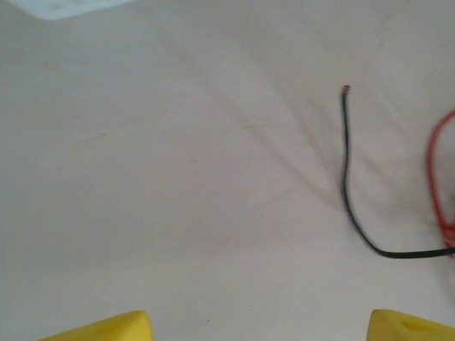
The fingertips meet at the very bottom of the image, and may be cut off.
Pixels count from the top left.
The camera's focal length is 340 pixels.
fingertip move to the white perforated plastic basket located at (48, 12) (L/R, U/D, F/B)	Left: 0.12m, up: 0.09m and forward: 0.14m
